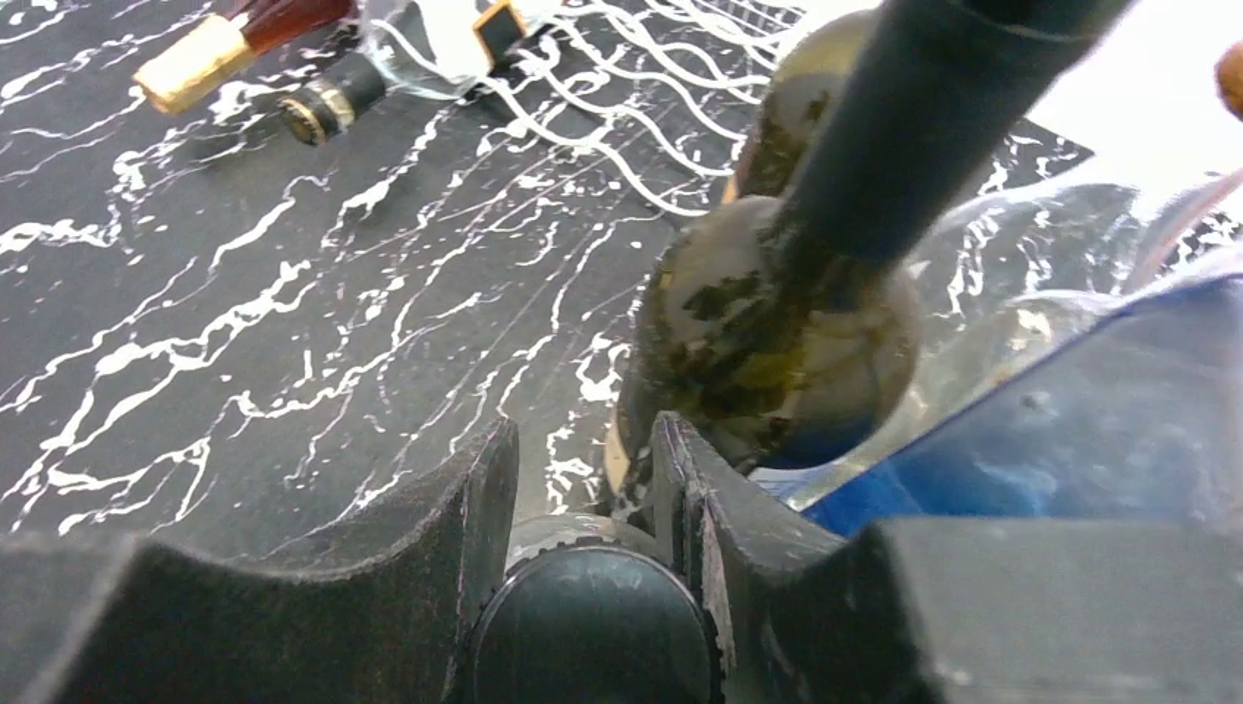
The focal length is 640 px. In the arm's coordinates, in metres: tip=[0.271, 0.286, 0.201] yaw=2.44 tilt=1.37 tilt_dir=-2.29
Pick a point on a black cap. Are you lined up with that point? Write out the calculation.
Black cap: pixel (321, 109)
Going straight down, the gripper lands at: (571, 573)
Error right in the picture ≈ -0.144 m
Error up in the picture ≈ 0.231 m
Picture right, in the arm's axes = (cos(yaw), sin(yaw)) = (cos(2.44), sin(2.44)) = (-0.764, 0.645)
Picture up, in the arm's axes = (-sin(yaw), cos(yaw)) = (-0.645, -0.764)
Move = error right × picture right + error up × picture up = -0.144 × (-0.764, 0.645) + 0.231 × (-0.645, -0.764) = (-0.039, -0.269) m
Target = tip + move = (0.271, 0.286) + (-0.039, -0.269) = (0.232, 0.017) m
Length of the move = √((-0.039)² + (-0.269)²) = 0.272 m
Lined up (within 0.02 m)? 0.272 ≥ 0.02, so no
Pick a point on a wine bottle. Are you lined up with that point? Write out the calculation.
Wine bottle: pixel (235, 47)
Going straight down, the gripper lands at: (571, 573)
Error right in the picture ≈ -0.214 m
Error up in the picture ≈ 0.298 m
Picture right, in the arm's axes = (cos(yaw), sin(yaw)) = (cos(2.44), sin(2.44)) = (-0.764, 0.645)
Picture up, in the arm's axes = (-sin(yaw), cos(yaw)) = (-0.645, -0.764)
Move = error right × picture right + error up × picture up = -0.214 × (-0.764, 0.645) + 0.298 × (-0.645, -0.764) = (-0.029, -0.366) m
Target = tip + move = (0.271, 0.286) + (-0.029, -0.366) = (0.242, -0.080) m
Length of the move = √((-0.029)² + (-0.366)²) = 0.367 m
Lined up (within 0.02 m)? 0.367 ≥ 0.02, so no
